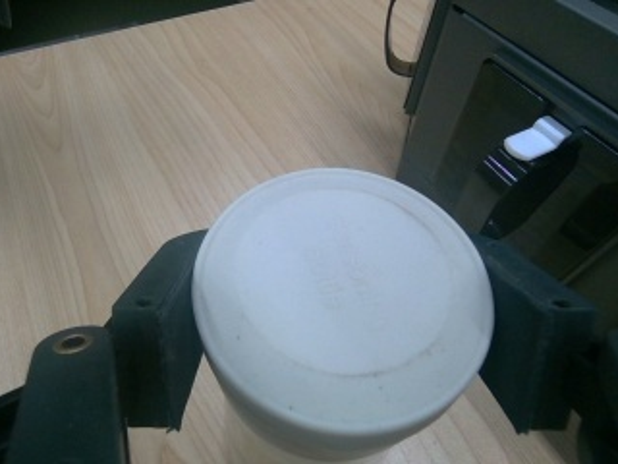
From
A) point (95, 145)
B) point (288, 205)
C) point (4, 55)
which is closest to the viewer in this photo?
point (288, 205)

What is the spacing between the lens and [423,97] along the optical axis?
241 millimetres

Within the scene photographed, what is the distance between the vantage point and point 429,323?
0.257ft

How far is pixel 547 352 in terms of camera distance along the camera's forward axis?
2.80 inches

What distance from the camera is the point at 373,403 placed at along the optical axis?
0.07m

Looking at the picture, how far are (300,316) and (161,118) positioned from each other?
298 millimetres

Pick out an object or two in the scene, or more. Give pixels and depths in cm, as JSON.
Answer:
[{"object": "white cap", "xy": [342, 290], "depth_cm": 8.1}]

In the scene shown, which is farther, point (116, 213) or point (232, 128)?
point (232, 128)

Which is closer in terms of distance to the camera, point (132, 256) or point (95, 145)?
point (132, 256)

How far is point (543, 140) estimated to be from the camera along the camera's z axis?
167 millimetres

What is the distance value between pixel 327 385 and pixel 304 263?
0.02 m

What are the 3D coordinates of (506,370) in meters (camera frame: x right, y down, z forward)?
(0.037, 0.026, 0.080)

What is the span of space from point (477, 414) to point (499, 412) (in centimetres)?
1.1

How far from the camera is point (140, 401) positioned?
0.07m

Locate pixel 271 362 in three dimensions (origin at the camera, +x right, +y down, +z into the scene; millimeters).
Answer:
(-6, 22, 71)

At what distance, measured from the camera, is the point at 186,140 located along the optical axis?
0.32 metres

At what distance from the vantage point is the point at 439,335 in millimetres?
77

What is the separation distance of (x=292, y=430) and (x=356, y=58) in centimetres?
39.0
